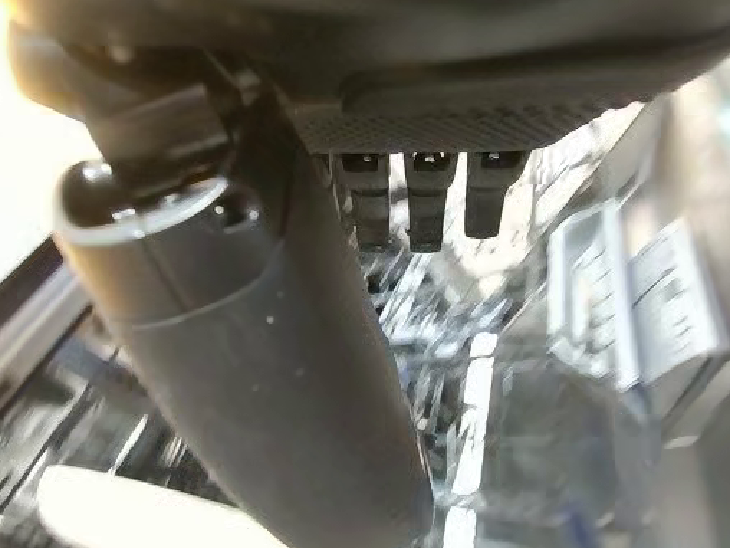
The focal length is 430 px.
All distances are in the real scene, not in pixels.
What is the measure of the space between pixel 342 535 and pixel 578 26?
90 millimetres

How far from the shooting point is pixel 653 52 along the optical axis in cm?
6.2

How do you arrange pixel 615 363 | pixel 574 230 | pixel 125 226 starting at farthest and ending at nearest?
pixel 574 230 → pixel 615 363 → pixel 125 226

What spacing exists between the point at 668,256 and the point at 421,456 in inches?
11.26

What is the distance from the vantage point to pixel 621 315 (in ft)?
0.893

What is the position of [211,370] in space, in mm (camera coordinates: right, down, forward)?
(-21, 13, 61)

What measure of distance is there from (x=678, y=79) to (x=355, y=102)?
0.050 m

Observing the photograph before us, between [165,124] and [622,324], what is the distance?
28.6cm

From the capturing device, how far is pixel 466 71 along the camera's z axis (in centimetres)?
6.4

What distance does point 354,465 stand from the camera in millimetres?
75

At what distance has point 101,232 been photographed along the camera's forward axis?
0.177 feet

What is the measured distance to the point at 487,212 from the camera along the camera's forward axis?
0.147m

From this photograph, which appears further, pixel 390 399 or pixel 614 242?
pixel 614 242

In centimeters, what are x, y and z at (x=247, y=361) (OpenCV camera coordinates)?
(-1.6, 1.2, 6.0)

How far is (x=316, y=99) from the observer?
6.8 cm

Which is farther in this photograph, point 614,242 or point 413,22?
point 614,242

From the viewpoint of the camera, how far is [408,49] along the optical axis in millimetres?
60

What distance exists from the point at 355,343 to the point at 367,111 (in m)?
0.037

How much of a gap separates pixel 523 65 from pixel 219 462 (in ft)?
0.250

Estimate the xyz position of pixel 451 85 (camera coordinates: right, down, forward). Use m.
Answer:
(0.013, -0.027, 0.067)

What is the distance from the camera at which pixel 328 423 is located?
0.068m

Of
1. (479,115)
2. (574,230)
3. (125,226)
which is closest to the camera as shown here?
(125,226)

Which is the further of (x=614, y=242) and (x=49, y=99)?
(x=614, y=242)
